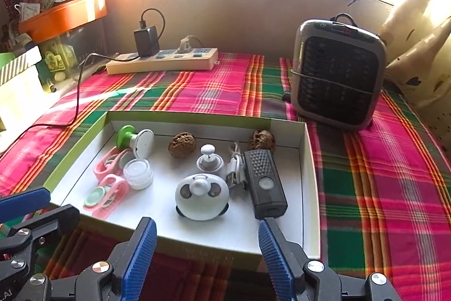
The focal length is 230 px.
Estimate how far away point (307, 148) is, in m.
0.20
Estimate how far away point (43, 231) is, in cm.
10.6
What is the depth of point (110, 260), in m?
0.08
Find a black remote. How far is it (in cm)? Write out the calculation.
Location: (265, 188)
Opposite edges: (248, 187), (280, 180)
Apparent span = √((280 - 248)² + (187 - 180)²) = 33 px
Real span ≈ 2.8 cm
Depth = focal length · real span / apparent span = 230 · 2.8 / 33 = 19.5 cm
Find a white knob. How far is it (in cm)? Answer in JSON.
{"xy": [200, 186], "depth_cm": 18.5}
